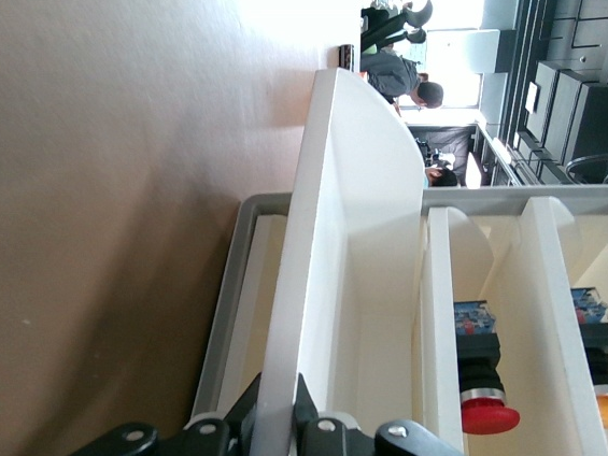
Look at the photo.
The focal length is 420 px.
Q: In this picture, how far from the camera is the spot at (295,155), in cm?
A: 51.9 cm
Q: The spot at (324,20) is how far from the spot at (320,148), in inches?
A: 23.8 in
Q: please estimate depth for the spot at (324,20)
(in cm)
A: 71.1 cm
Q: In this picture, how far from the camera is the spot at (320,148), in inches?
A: 7.6 in
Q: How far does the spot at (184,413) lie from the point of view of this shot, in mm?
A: 249 mm
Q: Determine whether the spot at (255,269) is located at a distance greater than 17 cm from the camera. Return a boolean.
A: True
